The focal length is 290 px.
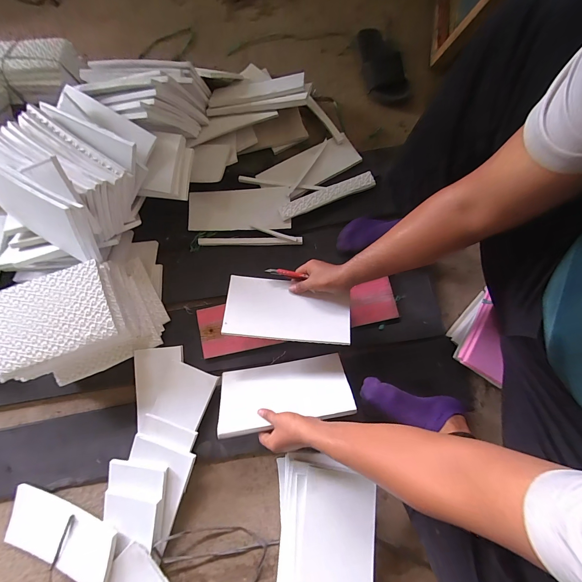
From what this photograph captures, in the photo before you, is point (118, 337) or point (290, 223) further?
point (290, 223)

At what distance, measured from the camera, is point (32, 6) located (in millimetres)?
981

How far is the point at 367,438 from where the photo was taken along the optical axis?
442mm

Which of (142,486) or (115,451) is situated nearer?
(142,486)

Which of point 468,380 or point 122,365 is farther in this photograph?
point 122,365

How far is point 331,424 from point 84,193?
661 mm

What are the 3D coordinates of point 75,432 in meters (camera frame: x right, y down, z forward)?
(-0.525, 0.345, 0.706)

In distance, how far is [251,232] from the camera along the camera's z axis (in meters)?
0.77

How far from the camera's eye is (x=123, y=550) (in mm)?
608

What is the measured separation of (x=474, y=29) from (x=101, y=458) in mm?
1392

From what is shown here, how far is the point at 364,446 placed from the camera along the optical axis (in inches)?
17.12

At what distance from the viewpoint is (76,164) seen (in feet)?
1.98

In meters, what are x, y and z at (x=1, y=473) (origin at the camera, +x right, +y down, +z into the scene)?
(-0.686, 0.432, 0.685)

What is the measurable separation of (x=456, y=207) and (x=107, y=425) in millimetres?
872

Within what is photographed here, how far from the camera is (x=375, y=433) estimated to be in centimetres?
44.3

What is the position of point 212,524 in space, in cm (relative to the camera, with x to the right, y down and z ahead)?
(-17.4, 52.1, 64.6)

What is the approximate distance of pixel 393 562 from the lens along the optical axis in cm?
59.7

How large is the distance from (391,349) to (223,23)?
1136 millimetres

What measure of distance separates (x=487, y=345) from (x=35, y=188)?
0.93 meters

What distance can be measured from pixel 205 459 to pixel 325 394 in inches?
12.64

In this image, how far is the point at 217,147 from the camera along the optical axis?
2.557ft
